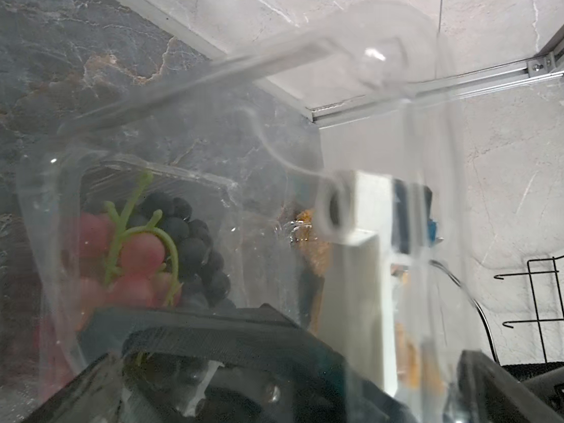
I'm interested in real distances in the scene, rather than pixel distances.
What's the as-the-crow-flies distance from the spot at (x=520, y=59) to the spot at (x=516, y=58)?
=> 17 millimeters
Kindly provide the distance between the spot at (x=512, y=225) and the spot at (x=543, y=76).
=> 239 millimeters
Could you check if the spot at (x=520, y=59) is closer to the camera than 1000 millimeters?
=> Yes
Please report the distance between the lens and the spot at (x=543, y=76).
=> 539 millimeters
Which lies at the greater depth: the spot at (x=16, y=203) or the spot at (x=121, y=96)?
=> The spot at (x=121, y=96)
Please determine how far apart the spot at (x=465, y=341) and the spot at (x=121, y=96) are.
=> 650 millimeters
